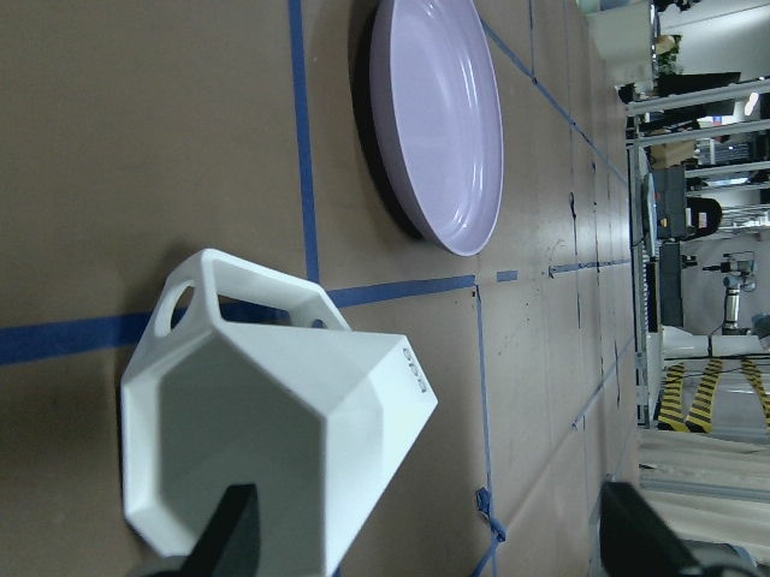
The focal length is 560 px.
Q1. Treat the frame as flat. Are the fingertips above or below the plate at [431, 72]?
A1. below

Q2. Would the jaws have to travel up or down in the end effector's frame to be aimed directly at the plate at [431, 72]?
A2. up

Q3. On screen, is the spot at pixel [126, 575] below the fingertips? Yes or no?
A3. yes

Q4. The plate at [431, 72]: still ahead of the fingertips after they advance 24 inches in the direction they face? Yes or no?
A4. no

